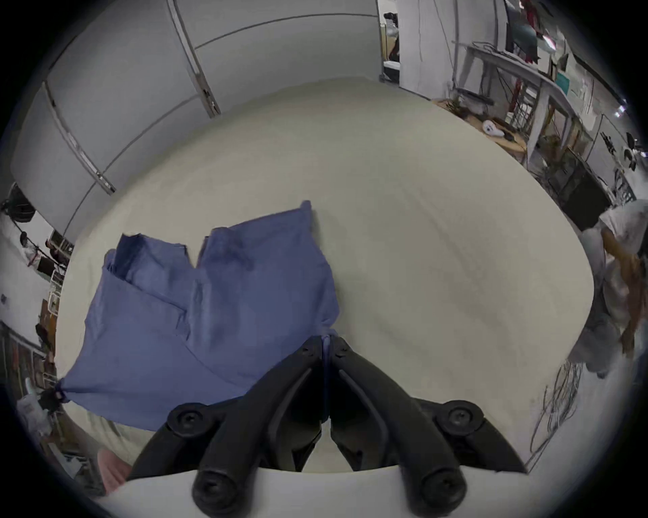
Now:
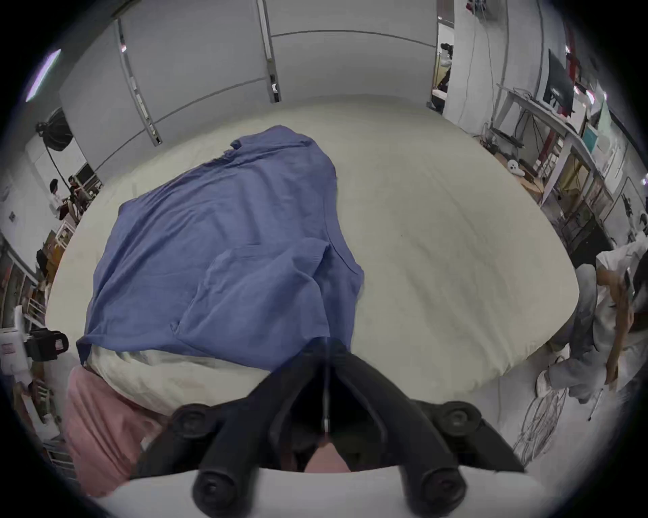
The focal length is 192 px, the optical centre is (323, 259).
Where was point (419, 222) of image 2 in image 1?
[372, 261]
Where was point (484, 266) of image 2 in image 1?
[477, 305]
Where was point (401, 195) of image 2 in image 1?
[344, 218]
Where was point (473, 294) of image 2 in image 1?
[459, 358]
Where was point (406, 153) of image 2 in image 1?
[350, 145]
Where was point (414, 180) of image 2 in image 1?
[363, 185]
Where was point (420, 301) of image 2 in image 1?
hidden
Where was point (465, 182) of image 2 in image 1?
[438, 167]
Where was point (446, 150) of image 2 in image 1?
[405, 126]
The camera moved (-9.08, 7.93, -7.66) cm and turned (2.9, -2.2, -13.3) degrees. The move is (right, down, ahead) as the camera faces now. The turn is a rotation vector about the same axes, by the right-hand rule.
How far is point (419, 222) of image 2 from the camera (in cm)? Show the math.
Same point in image 1: (372, 261)
Lens distortion: too large to triangulate
Estimated depth ≈ 26.4 cm
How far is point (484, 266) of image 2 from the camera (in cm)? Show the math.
Same point in image 1: (477, 305)
Lens distortion: too large to triangulate
Estimated depth ≈ 21.8 cm
